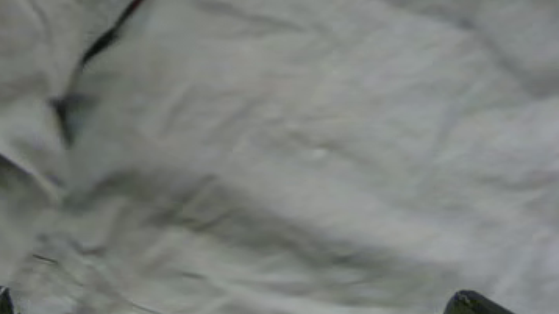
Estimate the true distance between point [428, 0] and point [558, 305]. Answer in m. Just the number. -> 0.147
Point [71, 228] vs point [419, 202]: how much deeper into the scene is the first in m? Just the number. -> 0.045
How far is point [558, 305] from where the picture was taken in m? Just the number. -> 0.242
